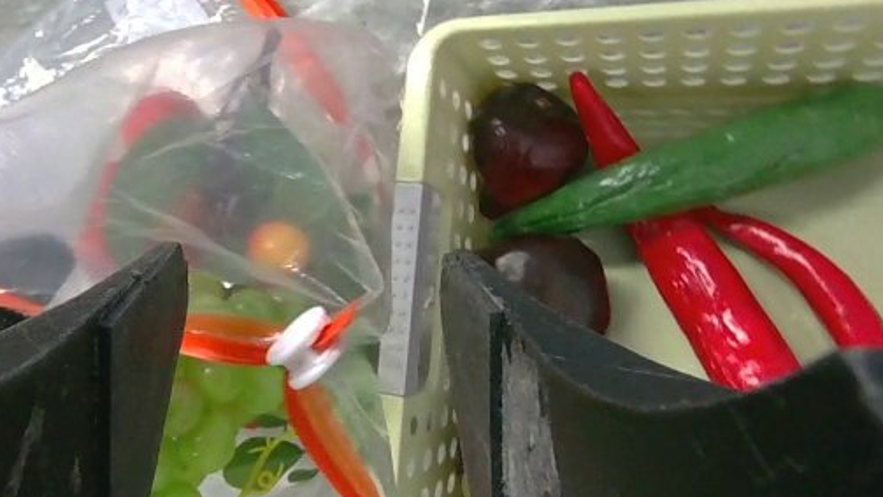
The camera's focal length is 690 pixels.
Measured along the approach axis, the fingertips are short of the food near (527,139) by 11 cm.
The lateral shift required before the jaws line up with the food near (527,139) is 8 cm to the right.
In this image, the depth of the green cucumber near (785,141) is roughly 25 cm.
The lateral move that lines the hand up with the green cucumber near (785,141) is 17 cm to the right.
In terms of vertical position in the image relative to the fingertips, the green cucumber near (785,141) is further up.
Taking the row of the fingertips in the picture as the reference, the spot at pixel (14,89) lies above it.
